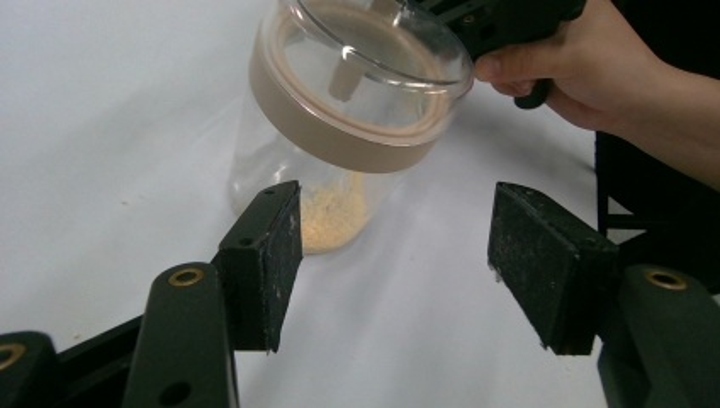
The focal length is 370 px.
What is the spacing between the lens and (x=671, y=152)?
0.259 metres

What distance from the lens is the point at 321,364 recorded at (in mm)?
167

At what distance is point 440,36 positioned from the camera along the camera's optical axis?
0.544 feet

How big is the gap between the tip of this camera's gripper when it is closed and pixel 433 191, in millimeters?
147

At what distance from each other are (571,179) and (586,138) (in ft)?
0.267

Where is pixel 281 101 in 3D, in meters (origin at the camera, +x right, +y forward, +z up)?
(-0.025, 0.118, 0.033)

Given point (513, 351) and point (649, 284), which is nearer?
point (649, 284)

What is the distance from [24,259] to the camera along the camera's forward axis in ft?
0.472

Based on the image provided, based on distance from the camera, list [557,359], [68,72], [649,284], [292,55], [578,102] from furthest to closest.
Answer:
[578,102]
[557,359]
[68,72]
[292,55]
[649,284]

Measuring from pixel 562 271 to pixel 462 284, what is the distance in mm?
153

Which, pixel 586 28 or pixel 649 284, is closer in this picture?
pixel 649 284

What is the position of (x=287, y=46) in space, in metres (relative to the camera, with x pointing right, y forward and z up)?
(-0.026, 0.130, 0.056)

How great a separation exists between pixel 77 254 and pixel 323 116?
0.122m

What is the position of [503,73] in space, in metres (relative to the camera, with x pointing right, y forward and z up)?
(0.089, 0.227, 0.081)

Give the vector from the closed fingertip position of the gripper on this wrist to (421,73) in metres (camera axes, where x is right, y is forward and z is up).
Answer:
(0.016, 0.045, 0.057)

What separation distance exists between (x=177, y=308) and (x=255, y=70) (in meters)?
0.089

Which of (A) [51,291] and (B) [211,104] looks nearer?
(A) [51,291]

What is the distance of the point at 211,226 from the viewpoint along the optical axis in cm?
18.0

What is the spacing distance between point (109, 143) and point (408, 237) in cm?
16.7

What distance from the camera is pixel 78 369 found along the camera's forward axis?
6.1cm

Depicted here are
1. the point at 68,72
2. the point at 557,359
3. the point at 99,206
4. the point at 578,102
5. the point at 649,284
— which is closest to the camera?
the point at 649,284

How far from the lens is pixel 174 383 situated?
0.158ft

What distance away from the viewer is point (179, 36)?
236 mm

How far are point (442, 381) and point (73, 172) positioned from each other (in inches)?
7.96

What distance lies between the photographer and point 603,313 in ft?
0.236

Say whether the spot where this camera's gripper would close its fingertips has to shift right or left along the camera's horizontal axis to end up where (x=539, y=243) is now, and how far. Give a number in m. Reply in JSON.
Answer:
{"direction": "right", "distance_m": 0.030}

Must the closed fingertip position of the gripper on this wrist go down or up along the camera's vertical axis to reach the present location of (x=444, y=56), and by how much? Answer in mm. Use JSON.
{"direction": "up", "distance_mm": 66}
